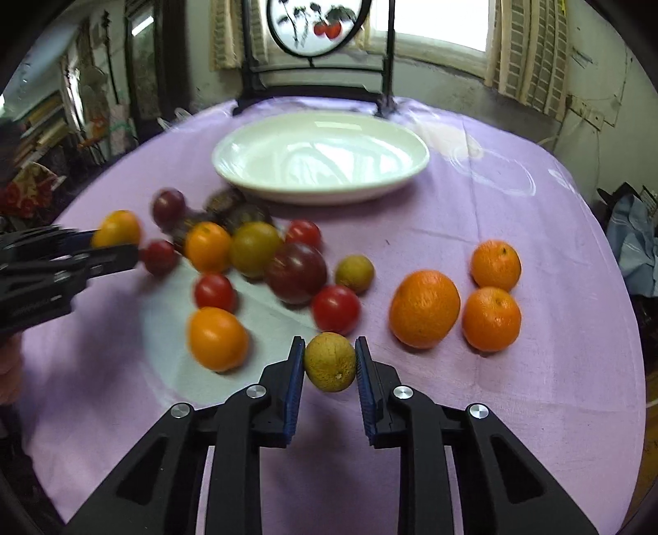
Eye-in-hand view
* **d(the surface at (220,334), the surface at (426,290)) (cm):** 11.1
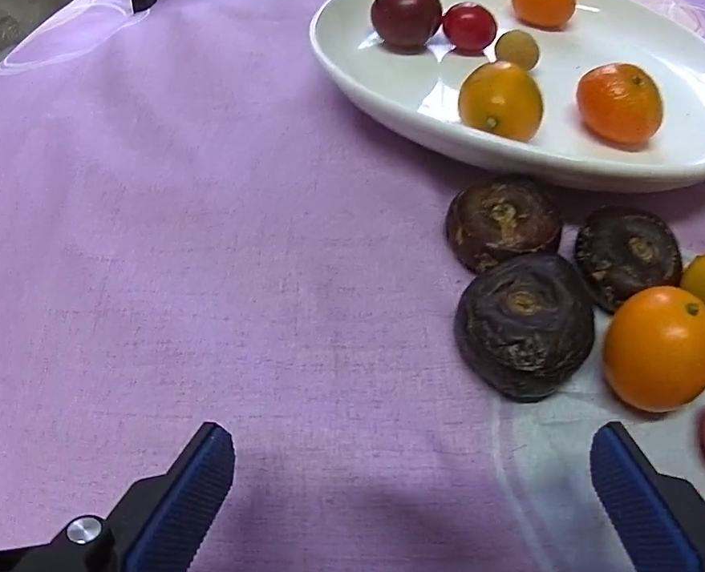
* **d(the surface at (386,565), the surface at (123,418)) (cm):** 9.4
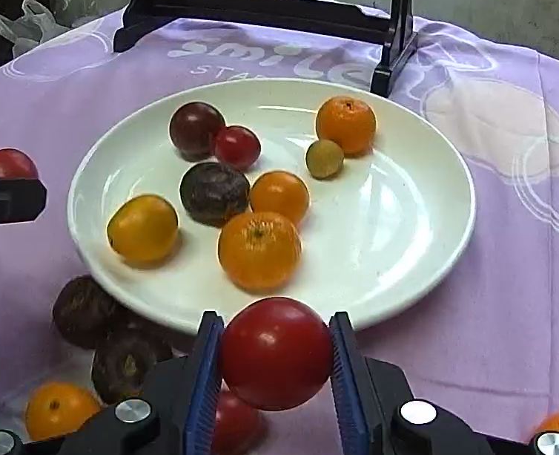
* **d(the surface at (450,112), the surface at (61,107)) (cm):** 37.2
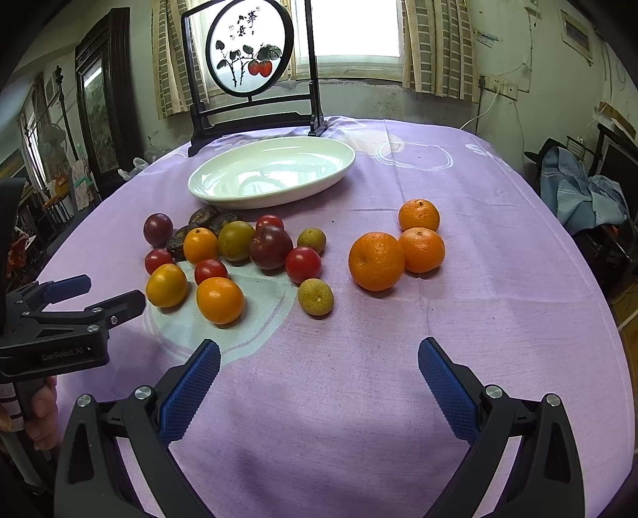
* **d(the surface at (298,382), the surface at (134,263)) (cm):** 25.1
